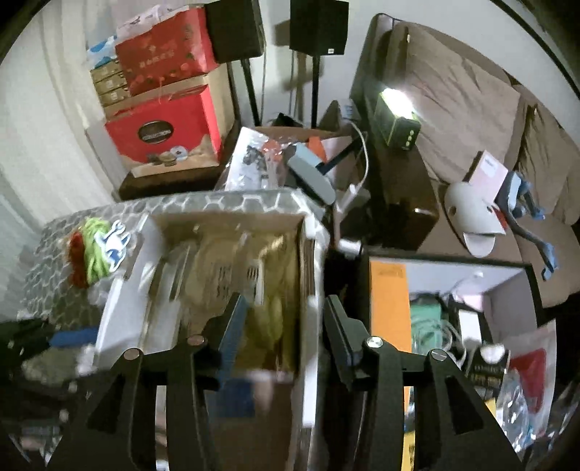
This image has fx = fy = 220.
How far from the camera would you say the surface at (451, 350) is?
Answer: 17.7 centimeters
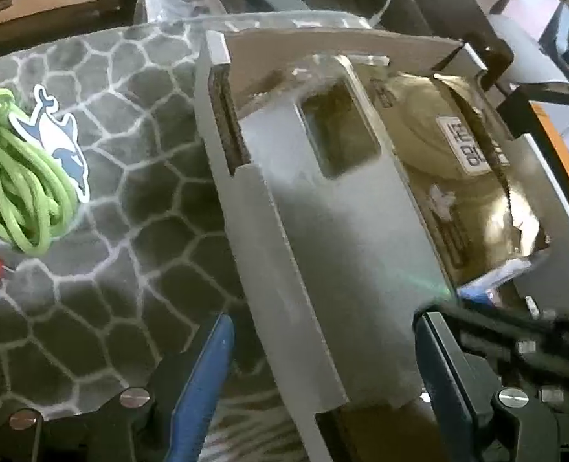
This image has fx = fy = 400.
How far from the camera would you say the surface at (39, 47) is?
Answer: 21.3 centimeters
